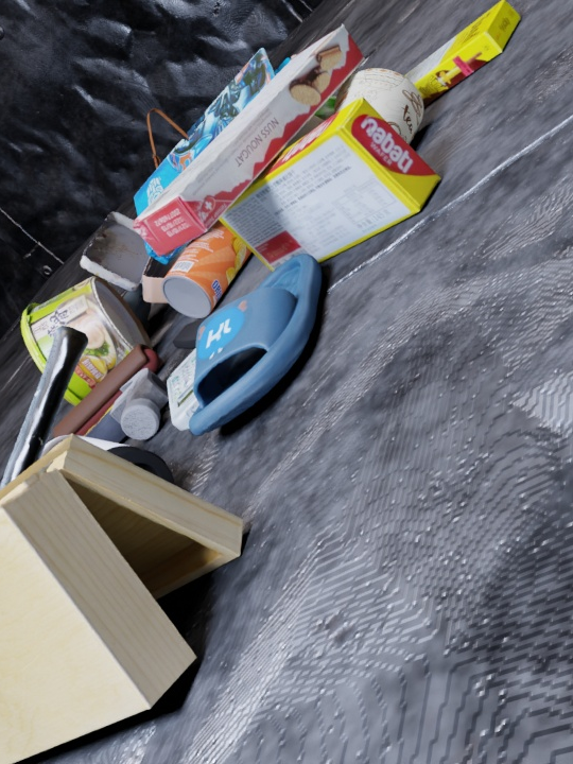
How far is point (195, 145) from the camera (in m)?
0.993
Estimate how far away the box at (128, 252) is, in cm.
120.3
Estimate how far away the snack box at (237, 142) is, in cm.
83.9
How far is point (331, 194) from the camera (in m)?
0.787
